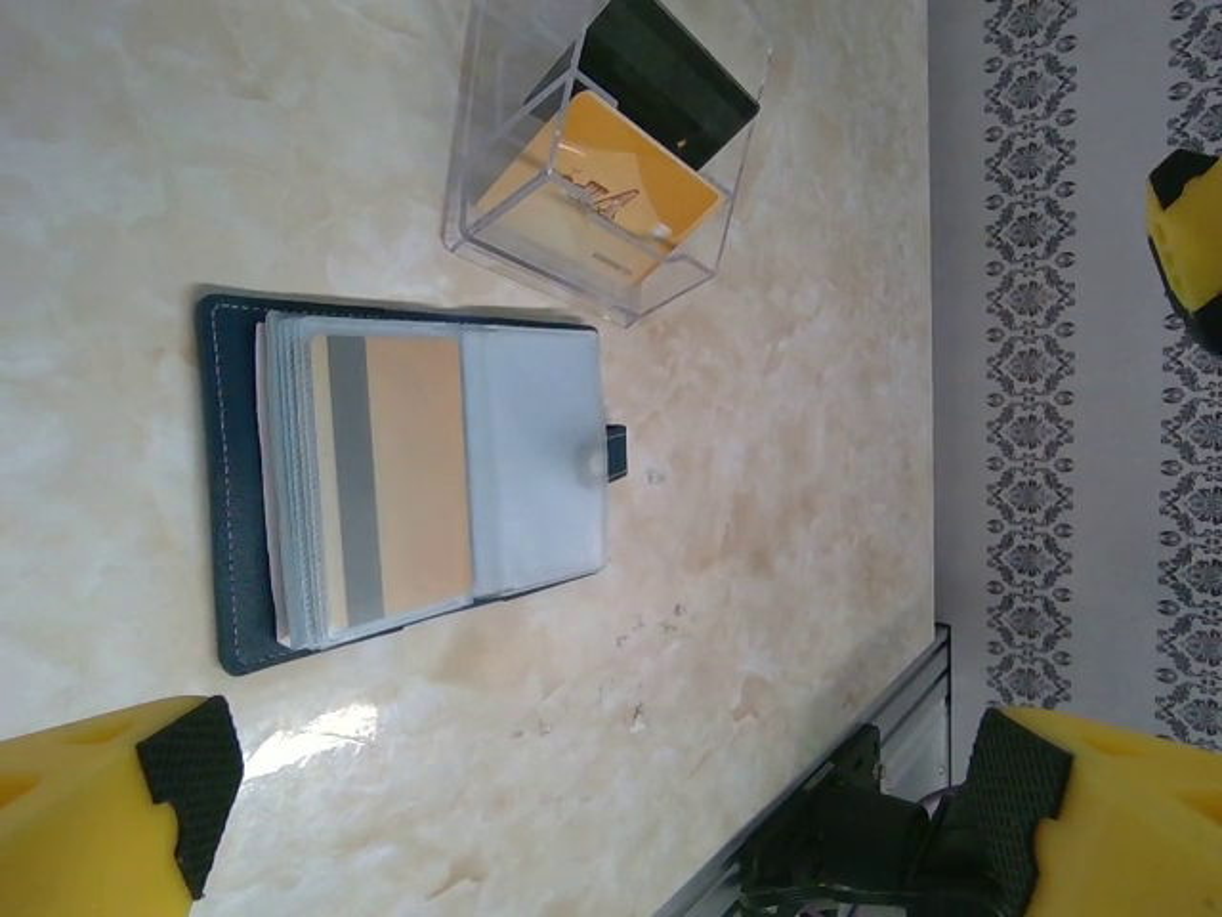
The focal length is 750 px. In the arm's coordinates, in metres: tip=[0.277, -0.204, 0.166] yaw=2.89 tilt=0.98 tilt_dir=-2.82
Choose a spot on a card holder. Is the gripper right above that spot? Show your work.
Card holder: at (226, 319)
Going straight down, the gripper lands at: (133, 602)
Error right in the image: about 0.018 m
Error up in the image: about 0.074 m
Image right, in the arm's axes = (cos(yaw), sin(yaw)) = (cos(2.89), sin(2.89)) = (-0.969, 0.249)
Image up, in the arm's axes = (-sin(yaw), cos(yaw)) = (-0.249, -0.969)
Move = error right * image right + error up * image up = 0.018 * (-0.969, 0.249) + 0.074 * (-0.249, -0.969) = (-0.036, -0.067) m
Target = tip + move = (0.277, -0.204) + (-0.036, -0.067) = (0.241, -0.271) m
Distance to move = sqrt((-0.036)^2 + (-0.067)^2) = 0.076 m
Lined up (within 0.02 m)? 0.076 >= 0.02, so no
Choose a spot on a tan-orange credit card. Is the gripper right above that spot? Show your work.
Tan-orange credit card: at (638, 190)
Going straight down, the gripper lands at: (133, 602)
Error right in the image: about 0.152 m
Error up in the image: about 0.139 m
Image right, in the arm's axes = (cos(yaw), sin(yaw)) = (cos(2.89), sin(2.89)) = (-0.969, 0.249)
Image up, in the arm's axes = (-sin(yaw), cos(yaw)) = (-0.249, -0.969)
Move = error right * image right + error up * image up = 0.152 * (-0.969, 0.249) + 0.139 * (-0.249, -0.969) = (-0.182, -0.097) m
Target = tip + move = (0.277, -0.204) + (-0.182, -0.097) = (0.095, -0.301) m
Distance to move = sqrt((-0.182)^2 + (-0.097)^2) = 0.206 m
Lined up (within 0.02 m)? 0.206 >= 0.02, so no
